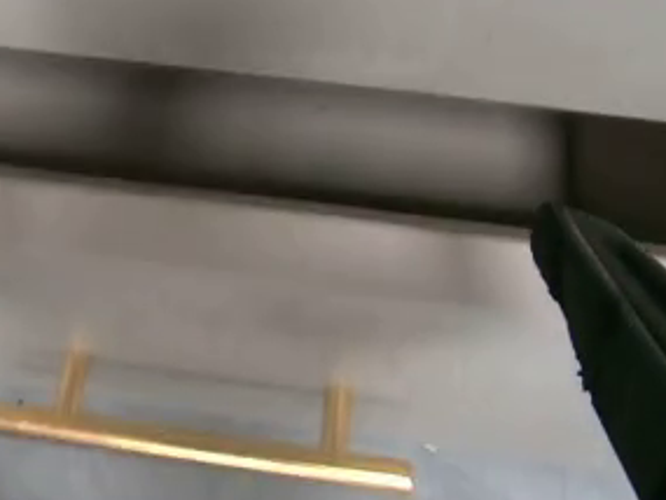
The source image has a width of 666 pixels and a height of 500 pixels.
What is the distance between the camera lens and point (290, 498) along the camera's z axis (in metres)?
0.67

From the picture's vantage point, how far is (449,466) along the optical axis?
69.8cm

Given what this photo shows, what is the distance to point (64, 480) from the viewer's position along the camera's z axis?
0.65 m

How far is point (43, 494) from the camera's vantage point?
0.64 meters

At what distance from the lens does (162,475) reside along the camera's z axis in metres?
0.65

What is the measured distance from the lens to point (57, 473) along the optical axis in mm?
648
